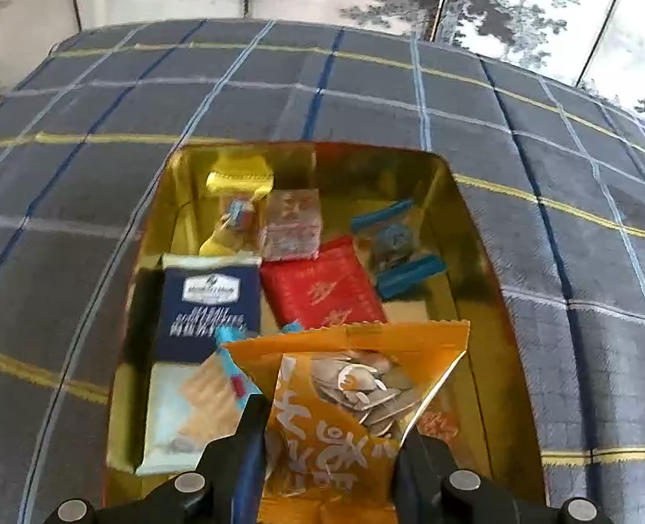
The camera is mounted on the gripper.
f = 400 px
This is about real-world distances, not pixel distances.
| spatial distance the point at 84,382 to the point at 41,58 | 129.2 cm. |
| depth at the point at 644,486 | 16.0 cm. |
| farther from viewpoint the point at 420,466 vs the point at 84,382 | The point at 84,382. |
